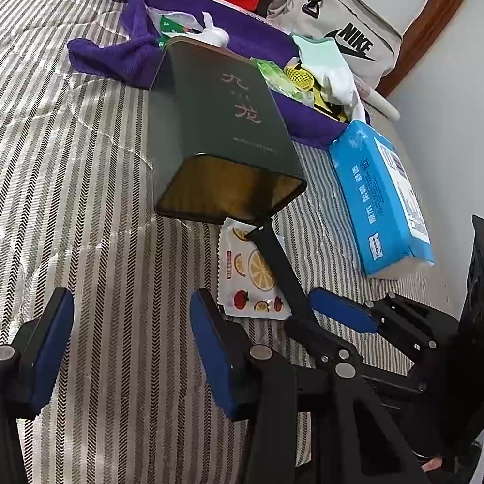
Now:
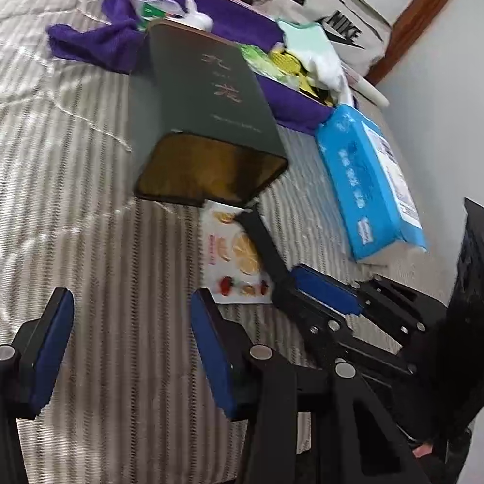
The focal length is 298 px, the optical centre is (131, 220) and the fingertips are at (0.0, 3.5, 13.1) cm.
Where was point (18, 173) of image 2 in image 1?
[41, 188]
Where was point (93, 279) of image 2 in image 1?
[115, 294]
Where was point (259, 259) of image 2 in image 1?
[274, 275]
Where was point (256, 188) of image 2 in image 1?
[273, 207]
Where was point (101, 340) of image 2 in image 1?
[124, 354]
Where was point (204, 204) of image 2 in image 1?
[223, 221]
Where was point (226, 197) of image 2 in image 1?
[244, 215]
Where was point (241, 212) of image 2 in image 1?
[257, 229]
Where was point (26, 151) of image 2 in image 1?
[49, 167]
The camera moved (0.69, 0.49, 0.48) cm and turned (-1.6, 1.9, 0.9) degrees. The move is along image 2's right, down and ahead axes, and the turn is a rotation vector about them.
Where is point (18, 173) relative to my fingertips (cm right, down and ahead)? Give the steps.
Match in image 1: (41, 188)
Lens distortion: too large to triangulate
Estimated depth ≈ 16.7 cm
Right of the camera ≈ -6.8 cm
Down from the camera ≈ -2.8 cm
Offset = (right, down, depth) - fingertips = (-6.8, -2.8, 16.7) - (0.0, 3.5, 13.1) = (-6.8, -6.3, 3.6) cm
Between the fingers? no
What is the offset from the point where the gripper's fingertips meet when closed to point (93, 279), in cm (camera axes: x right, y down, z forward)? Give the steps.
Match in image 1: (115, 294)
Lens distortion: too large to triangulate
Estimated depth ≈ 15.4 cm
Right of the camera = (x - centre x) × depth / focal length = (93 - 131) × 15.4 / 298 = -2.0 cm
Down from the camera = (y - centre y) × depth / focal length = (279 - 220) × 15.4 / 298 = 3.0 cm
Offset = (right, down, depth) - fingertips = (-2.0, 3.0, 15.4) - (0.0, 3.5, 13.1) = (-2.0, -0.5, 2.3) cm
Between the fingers? no
